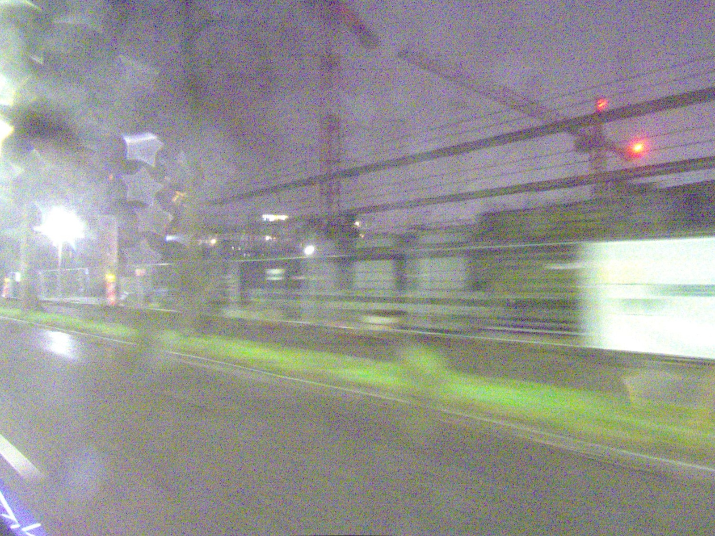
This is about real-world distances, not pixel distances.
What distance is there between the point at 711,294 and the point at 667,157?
952cm

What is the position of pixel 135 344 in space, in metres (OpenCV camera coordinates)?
(-5.23, 1.74, 10.41)

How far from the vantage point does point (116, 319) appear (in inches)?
693

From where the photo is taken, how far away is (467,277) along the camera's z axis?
19.5 m

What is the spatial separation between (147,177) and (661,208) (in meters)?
21.1

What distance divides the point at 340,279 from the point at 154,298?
70.6ft

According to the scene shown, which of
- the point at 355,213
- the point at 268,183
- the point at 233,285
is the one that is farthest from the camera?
the point at 268,183

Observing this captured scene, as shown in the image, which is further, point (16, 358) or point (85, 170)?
point (85, 170)

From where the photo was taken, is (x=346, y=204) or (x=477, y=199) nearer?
(x=477, y=199)

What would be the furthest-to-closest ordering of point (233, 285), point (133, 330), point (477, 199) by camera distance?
point (477, 199) → point (233, 285) → point (133, 330)

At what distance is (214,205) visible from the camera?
100 ft

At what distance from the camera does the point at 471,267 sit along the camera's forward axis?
1967 cm

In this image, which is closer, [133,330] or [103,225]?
[133,330]

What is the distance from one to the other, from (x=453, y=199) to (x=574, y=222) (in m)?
4.81

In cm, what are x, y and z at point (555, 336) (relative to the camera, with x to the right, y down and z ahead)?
(541, 183, 1232)

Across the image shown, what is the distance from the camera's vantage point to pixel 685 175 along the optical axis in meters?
14.0

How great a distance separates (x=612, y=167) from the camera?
49.5ft

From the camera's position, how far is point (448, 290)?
2008 centimetres

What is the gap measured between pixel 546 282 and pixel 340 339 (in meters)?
10.1

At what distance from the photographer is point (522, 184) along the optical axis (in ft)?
55.7

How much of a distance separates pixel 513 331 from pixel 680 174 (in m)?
7.29

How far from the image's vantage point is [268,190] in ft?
87.1

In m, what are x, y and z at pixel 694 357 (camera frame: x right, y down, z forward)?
(5.06, 1.31, 6.80)
